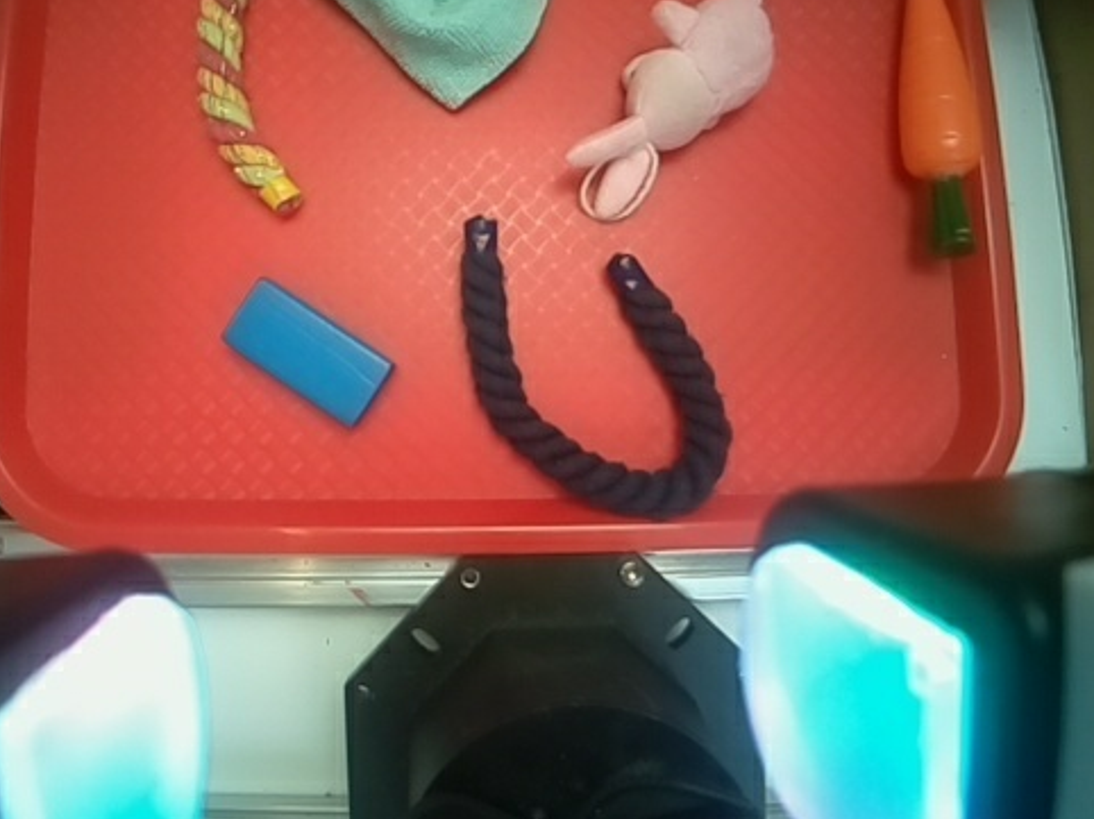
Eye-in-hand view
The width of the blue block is 2.8 cm.
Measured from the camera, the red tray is 28.7 cm away.
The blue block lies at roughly 27.4 cm from the camera.
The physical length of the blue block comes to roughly 6.1 cm.
